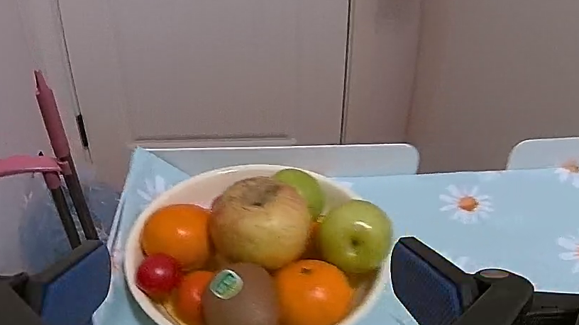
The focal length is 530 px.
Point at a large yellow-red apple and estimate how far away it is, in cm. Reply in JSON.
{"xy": [260, 222], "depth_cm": 34.8}
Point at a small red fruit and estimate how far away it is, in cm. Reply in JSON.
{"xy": [159, 273], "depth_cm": 35.3}
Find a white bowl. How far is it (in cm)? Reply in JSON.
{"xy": [370, 300], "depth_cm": 33.9}
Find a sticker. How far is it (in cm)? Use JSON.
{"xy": [225, 283], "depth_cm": 32.2}
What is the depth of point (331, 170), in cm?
50.1
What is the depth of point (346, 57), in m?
1.389
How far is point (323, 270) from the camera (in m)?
0.346
